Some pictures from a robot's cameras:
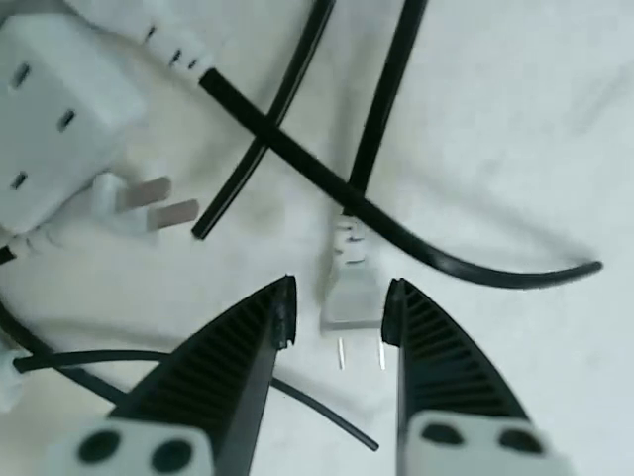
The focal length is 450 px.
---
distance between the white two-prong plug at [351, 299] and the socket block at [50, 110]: 8.8cm.
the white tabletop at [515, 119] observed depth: 11.4cm.
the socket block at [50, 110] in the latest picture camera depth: 9.4cm.
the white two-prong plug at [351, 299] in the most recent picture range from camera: 13.2cm.
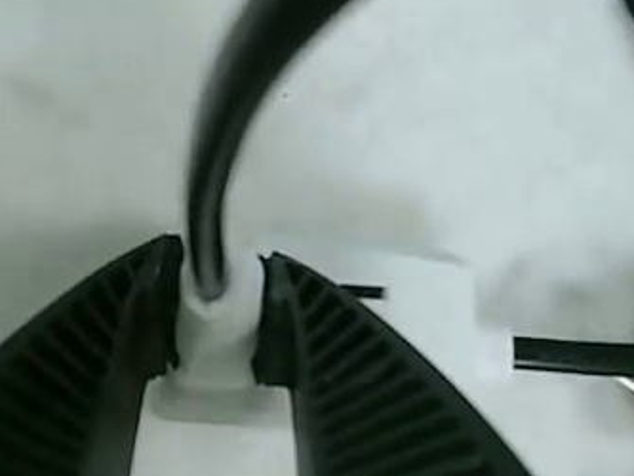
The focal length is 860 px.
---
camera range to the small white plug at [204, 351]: 12.4cm.
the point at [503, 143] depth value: 14.4cm.
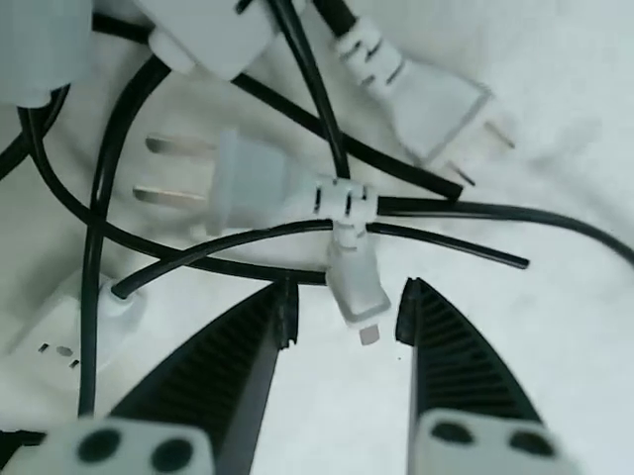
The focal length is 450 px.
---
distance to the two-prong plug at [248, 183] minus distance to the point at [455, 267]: -5.8cm.
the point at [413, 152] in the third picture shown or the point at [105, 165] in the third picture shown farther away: The point at [105, 165] in the third picture shown.
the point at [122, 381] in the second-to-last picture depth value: 10.6cm.
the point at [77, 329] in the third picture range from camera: 14.8cm.
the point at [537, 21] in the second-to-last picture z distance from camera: 14.7cm.
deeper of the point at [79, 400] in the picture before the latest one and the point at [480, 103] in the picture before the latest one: The point at [480, 103] in the picture before the latest one.
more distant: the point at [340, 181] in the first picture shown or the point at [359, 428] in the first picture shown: The point at [359, 428] in the first picture shown.
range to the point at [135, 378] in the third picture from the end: 16.2cm.
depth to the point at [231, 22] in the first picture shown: 10.5cm.
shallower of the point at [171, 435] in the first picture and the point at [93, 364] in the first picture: The point at [171, 435] in the first picture.
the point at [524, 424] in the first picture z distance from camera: 7.7cm.
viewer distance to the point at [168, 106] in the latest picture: 12.0cm.
